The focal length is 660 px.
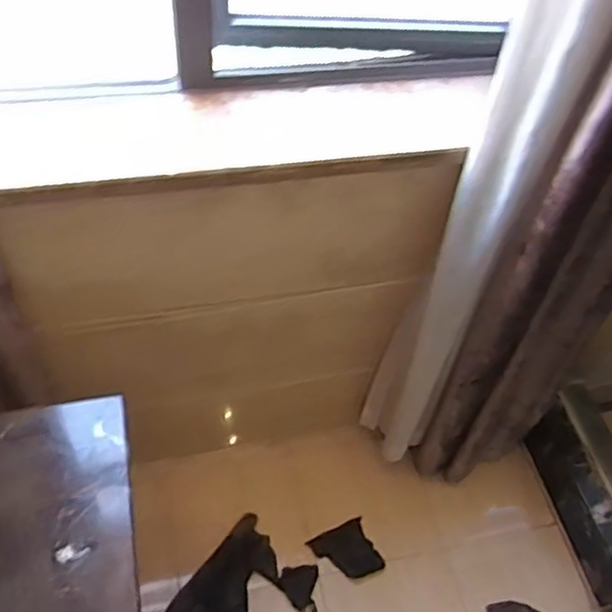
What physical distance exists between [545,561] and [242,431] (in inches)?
28.92

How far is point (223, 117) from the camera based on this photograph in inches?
36.96

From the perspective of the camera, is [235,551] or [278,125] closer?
[278,125]

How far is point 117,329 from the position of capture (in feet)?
5.006

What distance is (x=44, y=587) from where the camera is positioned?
709mm

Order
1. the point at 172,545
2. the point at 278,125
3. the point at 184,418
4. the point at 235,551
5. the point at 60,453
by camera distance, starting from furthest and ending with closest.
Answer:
1. the point at 184,418
2. the point at 172,545
3. the point at 235,551
4. the point at 278,125
5. the point at 60,453

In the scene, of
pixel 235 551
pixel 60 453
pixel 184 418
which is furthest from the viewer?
pixel 184 418

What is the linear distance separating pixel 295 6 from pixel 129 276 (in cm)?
77.7

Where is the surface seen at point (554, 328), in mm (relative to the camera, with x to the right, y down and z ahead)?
(416, 37, 1097)

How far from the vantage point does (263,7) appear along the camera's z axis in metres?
0.934

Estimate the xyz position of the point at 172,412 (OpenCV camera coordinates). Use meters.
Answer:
(-0.328, 0.261, 1.607)

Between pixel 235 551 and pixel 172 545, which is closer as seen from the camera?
pixel 235 551

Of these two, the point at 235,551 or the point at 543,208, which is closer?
the point at 543,208

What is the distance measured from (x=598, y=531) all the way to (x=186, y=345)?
999mm

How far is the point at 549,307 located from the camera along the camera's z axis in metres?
1.046

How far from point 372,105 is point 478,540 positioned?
96.4 centimetres

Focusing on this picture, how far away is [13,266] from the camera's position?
4.527 ft

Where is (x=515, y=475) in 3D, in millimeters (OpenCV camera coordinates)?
(470, 381, 1473)

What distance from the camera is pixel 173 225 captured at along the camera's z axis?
1.475 metres

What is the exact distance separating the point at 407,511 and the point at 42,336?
895mm

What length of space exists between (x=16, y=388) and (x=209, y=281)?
57.1 cm

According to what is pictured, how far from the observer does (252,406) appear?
1630 mm

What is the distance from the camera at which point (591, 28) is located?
0.704 m
